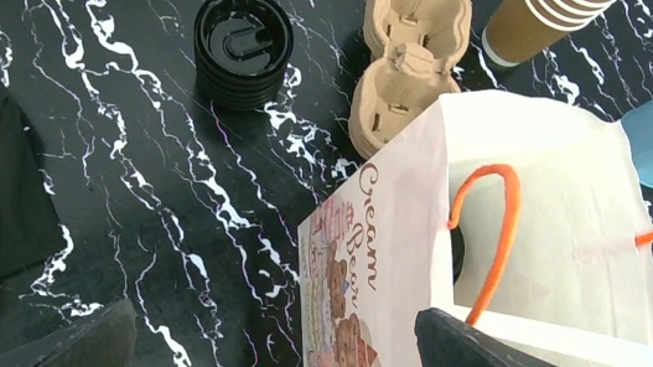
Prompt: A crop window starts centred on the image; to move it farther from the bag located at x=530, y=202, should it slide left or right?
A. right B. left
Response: B.

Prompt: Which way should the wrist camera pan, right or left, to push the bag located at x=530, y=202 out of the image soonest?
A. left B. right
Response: A.

